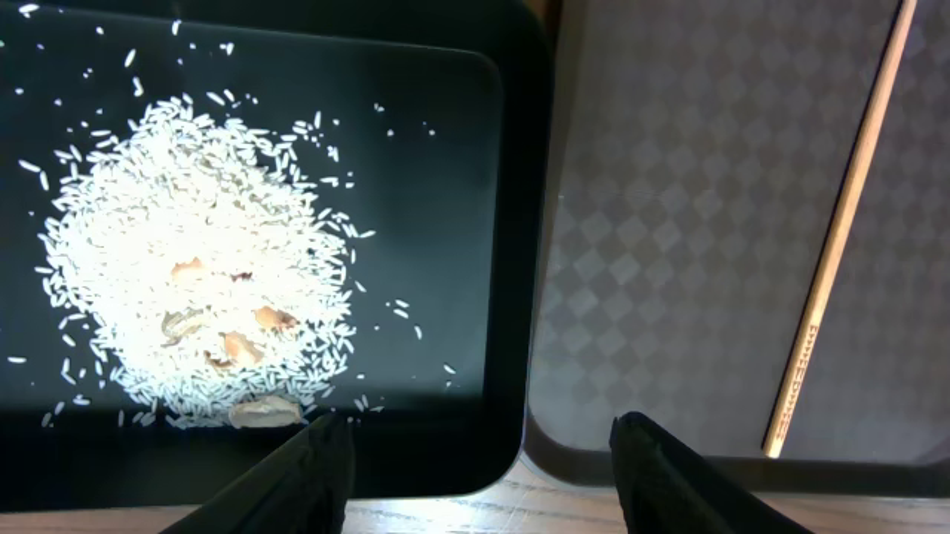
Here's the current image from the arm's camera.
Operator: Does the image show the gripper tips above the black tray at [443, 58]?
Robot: no
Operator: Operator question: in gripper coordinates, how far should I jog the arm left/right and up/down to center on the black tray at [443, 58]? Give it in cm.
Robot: left by 1.4 centimetres, up by 6.2 centimetres
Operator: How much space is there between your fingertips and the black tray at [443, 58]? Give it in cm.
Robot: ~15.6 centimetres
